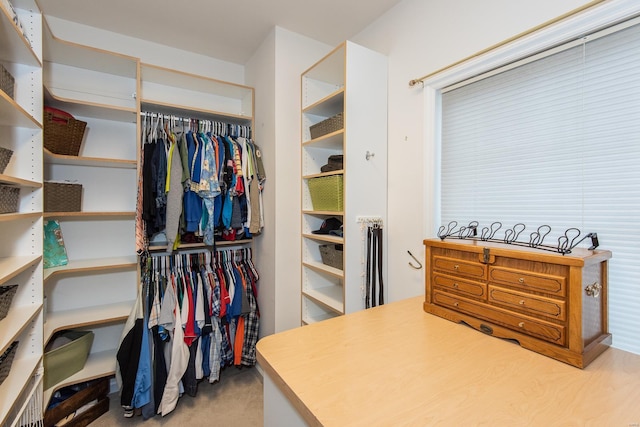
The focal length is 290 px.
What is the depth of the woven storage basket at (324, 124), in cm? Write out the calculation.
Edge pixels: (309, 133), (343, 120)
Real size ≈ 25.5 cm
Apparent size = √((343 − 309)² + (133 − 120)²) = 36 px
Distance = focal length × real size ÷ apparent size = 290 × 25.5 ÷ 36 = 205.4 cm
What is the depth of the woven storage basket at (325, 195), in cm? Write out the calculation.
Edge pixels: (325, 175), (325, 211)
Real size ≈ 24.8 cm
Apparent size = 211 − 175 = 36 px
Distance = focal length × real size ÷ apparent size = 290 × 24.8 ÷ 36 = 199.8 cm
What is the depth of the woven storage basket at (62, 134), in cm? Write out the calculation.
Edge pixels: (63, 110), (63, 155)
Real size ≈ 29.2 cm
Apparent size = 155 − 110 = 45 px
Distance = focal length × real size ÷ apparent size = 290 × 29.2 ÷ 45 = 188.2 cm
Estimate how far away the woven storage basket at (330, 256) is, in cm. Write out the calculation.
Edge pixels: (338, 244), (338, 269)
Real size ≈ 18.5 cm
Apparent size = 269 − 244 = 25 px
Distance = focal length × real size ÷ apparent size = 290 × 18.5 ÷ 25 = 214.6 cm
